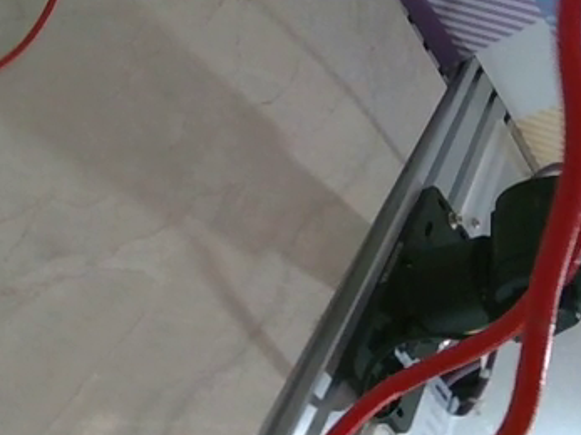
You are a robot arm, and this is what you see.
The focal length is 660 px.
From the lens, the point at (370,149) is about 49.6 cm away.
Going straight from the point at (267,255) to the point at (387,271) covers 10.9 cm.
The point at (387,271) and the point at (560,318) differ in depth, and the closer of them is the point at (560,318).
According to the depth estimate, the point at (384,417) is 41.2 cm from the camera.
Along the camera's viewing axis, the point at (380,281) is 44.9 cm out.
